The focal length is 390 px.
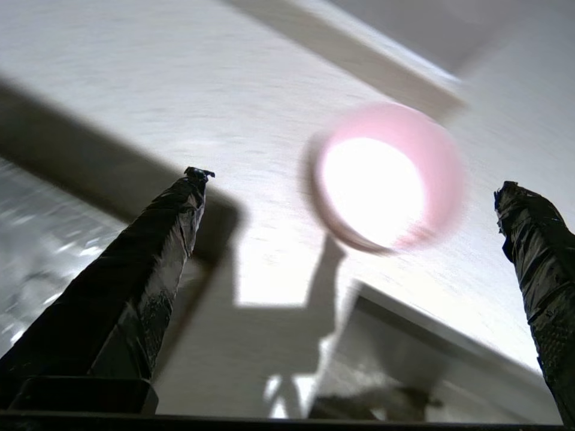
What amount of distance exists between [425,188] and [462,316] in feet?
0.389

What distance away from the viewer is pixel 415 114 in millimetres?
345

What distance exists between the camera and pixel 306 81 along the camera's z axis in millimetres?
367

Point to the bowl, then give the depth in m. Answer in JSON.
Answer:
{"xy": [440, 155], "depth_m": 0.369}

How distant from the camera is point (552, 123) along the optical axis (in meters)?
0.424

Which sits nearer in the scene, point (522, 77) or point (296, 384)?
point (296, 384)

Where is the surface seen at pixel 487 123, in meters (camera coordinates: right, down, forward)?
(0.212, -0.098, 0.403)

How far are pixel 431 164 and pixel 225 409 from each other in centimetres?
27.6

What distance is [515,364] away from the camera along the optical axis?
1.080ft

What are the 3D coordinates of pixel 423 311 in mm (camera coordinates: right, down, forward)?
(116, 81, 326)

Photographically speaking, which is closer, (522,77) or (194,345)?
(194,345)

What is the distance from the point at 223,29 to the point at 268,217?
0.600 feet

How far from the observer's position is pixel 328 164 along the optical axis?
13.73 inches

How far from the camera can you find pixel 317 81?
367 mm

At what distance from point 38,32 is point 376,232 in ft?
1.060

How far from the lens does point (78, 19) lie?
34.4 centimetres

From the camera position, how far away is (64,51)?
1.089ft
